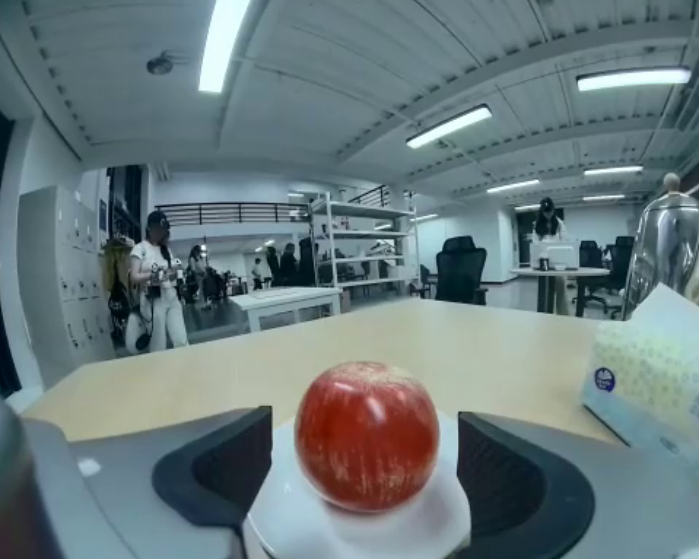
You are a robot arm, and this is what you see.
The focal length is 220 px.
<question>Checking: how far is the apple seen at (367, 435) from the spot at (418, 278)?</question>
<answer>427 cm.</answer>
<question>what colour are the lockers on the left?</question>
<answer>The lockers are a pale grey-white.</answer>
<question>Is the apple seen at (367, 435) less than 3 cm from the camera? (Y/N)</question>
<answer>N.</answer>
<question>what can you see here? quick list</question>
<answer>A piece of fruit on a dish, gripper fingers, a tissue box, a shiny metal vessel, tables, office chairs, shelves, lockers and several people.</answer>
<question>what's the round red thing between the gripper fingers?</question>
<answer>an apple</answer>
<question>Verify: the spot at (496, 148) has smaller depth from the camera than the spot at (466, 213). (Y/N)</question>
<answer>Y.</answer>
